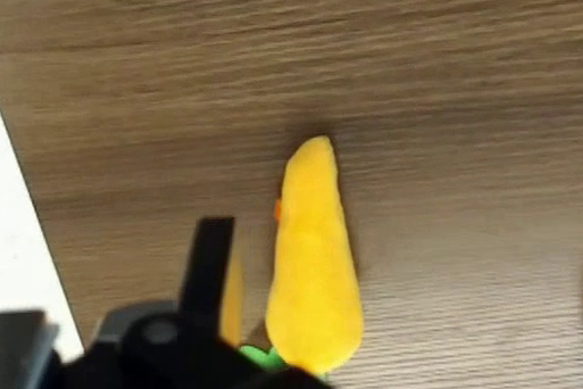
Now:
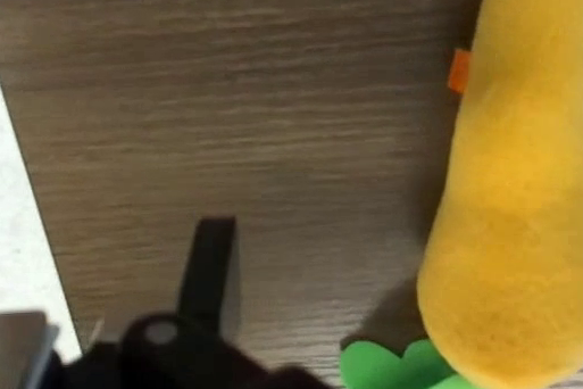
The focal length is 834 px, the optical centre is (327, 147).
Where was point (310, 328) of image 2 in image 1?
hidden
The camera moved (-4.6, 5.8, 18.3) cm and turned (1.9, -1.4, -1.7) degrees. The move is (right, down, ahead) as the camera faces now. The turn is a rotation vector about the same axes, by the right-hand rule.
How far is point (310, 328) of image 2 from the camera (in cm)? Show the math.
Same point in image 1: hidden, so can't triangulate
Estimated depth ≈ 24.8 cm
